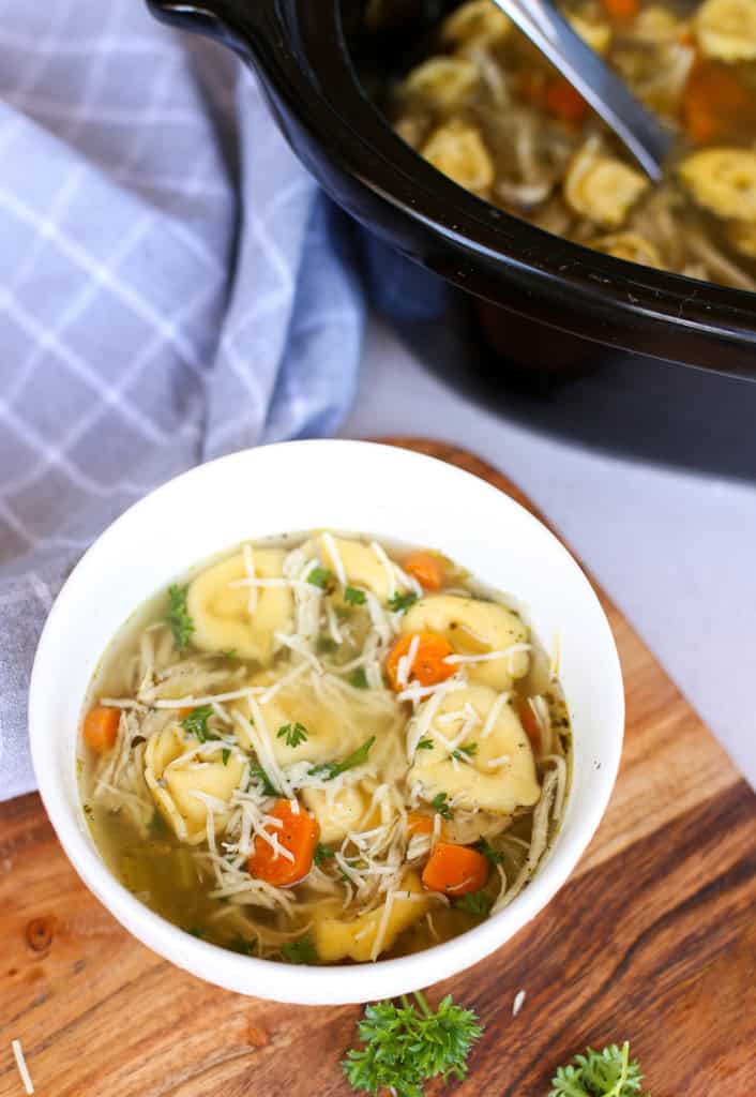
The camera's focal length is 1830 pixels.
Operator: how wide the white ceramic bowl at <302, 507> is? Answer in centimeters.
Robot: around 15.1 cm
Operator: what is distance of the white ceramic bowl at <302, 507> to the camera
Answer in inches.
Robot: around 19.8 in
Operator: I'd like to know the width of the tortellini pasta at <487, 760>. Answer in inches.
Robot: around 1.2 in
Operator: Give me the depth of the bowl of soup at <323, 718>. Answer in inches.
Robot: around 19.1 in
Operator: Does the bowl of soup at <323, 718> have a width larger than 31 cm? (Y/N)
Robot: N
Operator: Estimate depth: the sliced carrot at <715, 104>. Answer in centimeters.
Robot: around 62.4 cm
